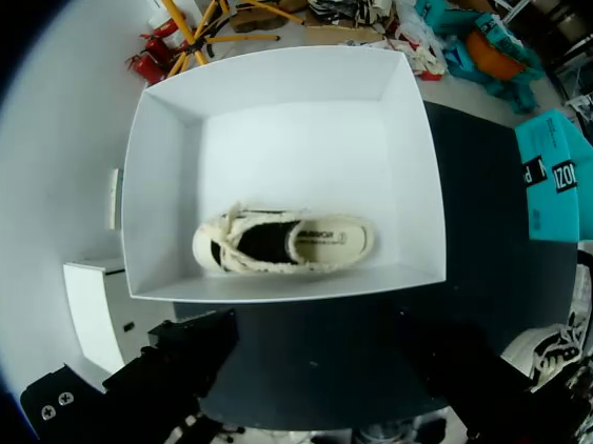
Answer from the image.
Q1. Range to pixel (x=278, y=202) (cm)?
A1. 34.7 cm

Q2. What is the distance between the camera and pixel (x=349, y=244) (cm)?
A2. 30.7 cm

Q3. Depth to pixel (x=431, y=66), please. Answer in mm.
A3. 965 mm

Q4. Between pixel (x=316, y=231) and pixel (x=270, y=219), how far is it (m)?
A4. 0.081 m

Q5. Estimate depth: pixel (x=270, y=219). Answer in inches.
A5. 10.3 in

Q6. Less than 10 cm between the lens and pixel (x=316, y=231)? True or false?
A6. False

